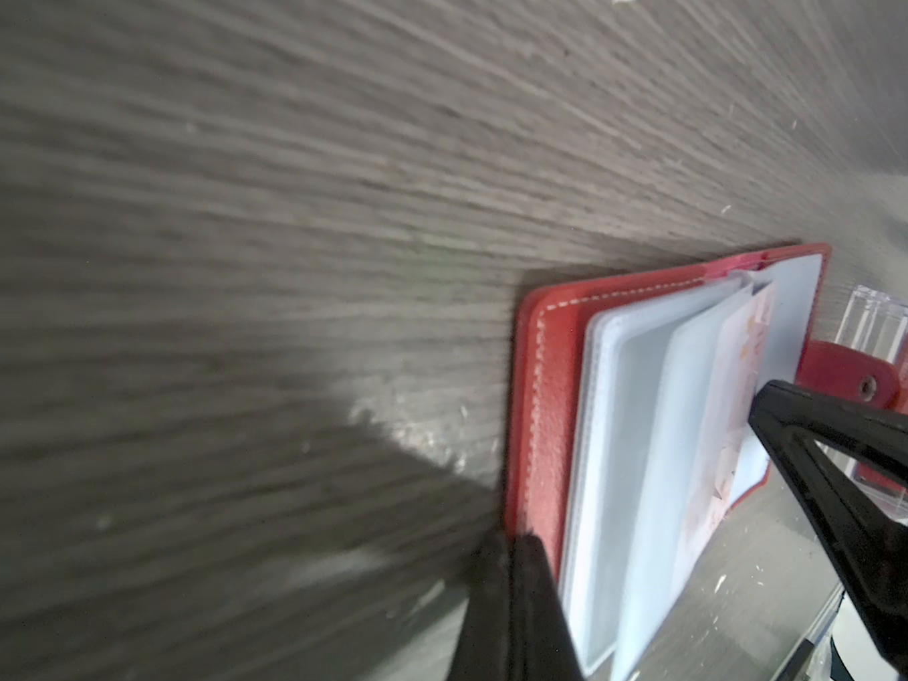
**Which direction along each gripper axis, and how far, to get the fingertips on the red cover located at (556, 311)? Don't use digits.**
one centimetre to the right / five centimetres up / one centimetre forward

